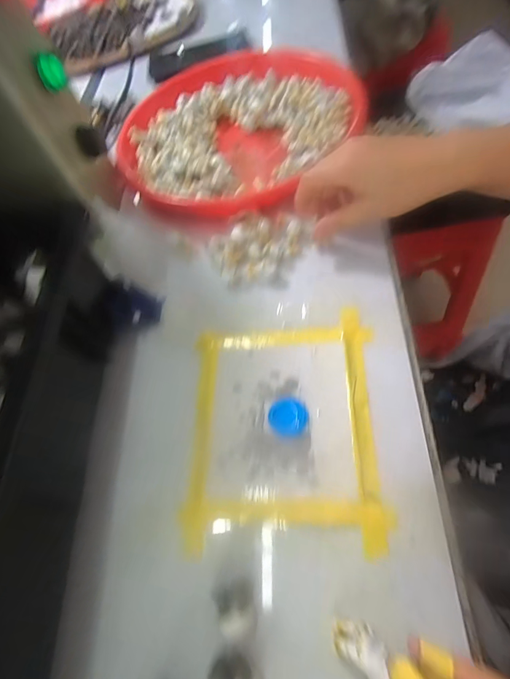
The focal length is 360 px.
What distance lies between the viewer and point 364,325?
12.19 inches

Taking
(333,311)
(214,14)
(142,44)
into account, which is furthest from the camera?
(214,14)

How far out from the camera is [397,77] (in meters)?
1.102

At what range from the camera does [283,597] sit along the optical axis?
0.726ft

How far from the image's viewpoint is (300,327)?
1.044ft

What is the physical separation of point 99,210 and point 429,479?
33.0 cm

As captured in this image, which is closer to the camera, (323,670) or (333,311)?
(323,670)

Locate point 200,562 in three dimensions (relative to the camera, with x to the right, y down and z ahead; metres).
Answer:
(-0.036, 0.147, 0.240)

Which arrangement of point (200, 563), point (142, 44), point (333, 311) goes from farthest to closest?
point (142, 44)
point (333, 311)
point (200, 563)

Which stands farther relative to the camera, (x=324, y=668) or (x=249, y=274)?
(x=249, y=274)

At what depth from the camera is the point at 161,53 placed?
603 mm

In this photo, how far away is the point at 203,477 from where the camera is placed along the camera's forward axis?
0.269 metres

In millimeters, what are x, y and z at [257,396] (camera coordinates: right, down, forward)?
(2, 46, 290)

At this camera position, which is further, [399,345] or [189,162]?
[189,162]

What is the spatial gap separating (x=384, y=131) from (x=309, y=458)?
0.757 meters

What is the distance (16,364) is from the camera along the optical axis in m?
0.283

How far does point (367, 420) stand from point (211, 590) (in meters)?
0.154

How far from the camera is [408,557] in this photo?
22.4 centimetres

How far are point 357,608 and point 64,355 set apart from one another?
0.266 m

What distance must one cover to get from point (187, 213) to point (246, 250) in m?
0.082

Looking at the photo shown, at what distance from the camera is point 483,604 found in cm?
32.1

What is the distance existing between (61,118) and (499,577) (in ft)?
1.814

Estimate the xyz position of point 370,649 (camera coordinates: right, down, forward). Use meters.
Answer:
(0.061, 0.164, 0.192)
